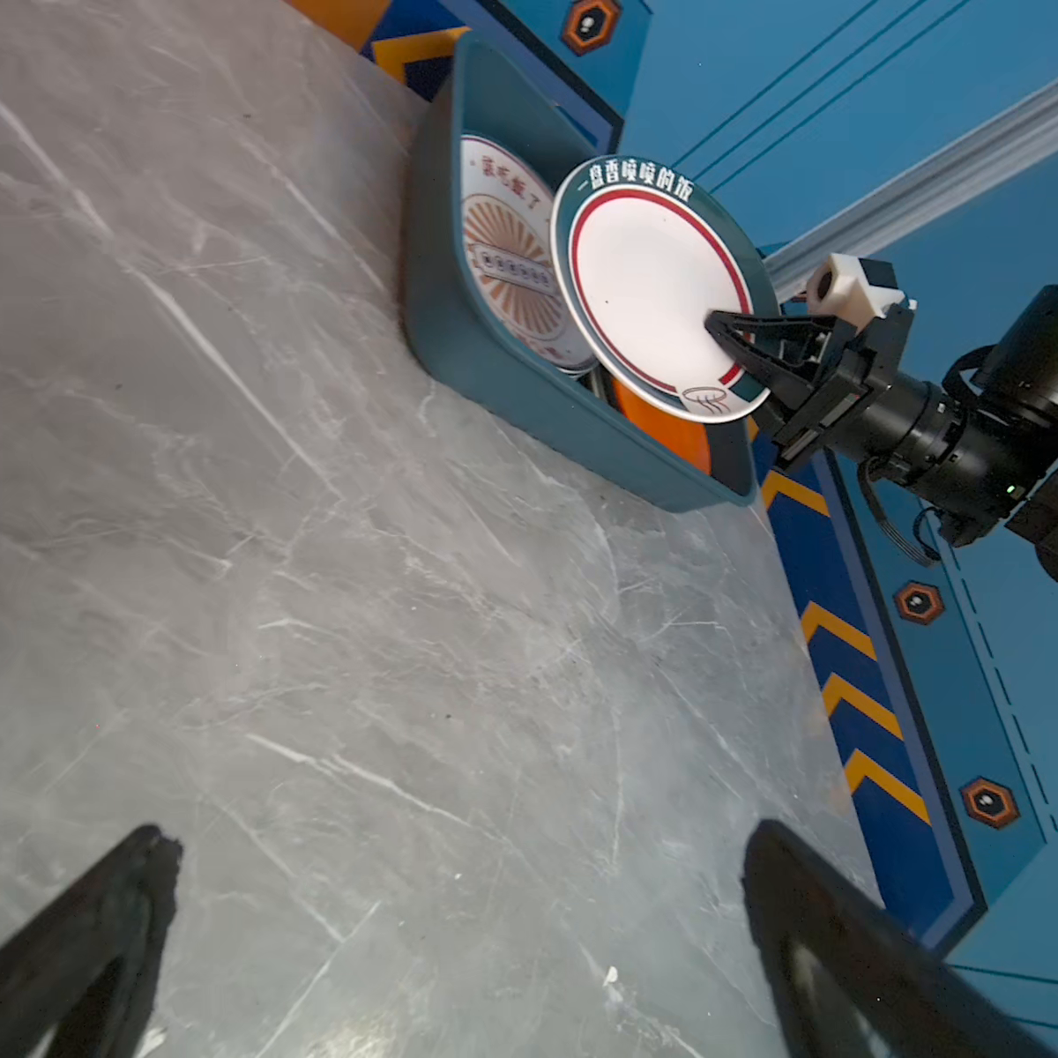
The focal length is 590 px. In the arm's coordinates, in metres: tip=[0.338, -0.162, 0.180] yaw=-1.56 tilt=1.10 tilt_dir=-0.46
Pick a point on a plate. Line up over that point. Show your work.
Plate: pixel (655, 258)
Going straight down, the gripper lands at: (136, 847)
Error right in the image ≈ 0.231 m
Error up in the image ≈ 0.334 m
Image right, in the arm's axes = (cos(yaw), sin(yaw)) = (cos(-1.56), sin(-1.56)) = (0.011, -1.000)
Image up, in the arm's axes = (-sin(yaw), cos(yaw)) = (1.000, 0.011)
Move = error right × image right + error up × image up = 0.231 × (0.011, -1.000) + 0.334 × (1.000, 0.011) = (0.337, -0.227) m
Goal = tip + move = (0.338, -0.162) + (0.337, -0.227) = (0.675, -0.389) m
Length of the move = √(0.337² + (-0.227)²) = 0.406 m
Lined up before moving (within 0.02 m)? 0.406 ≥ 0.02, so no
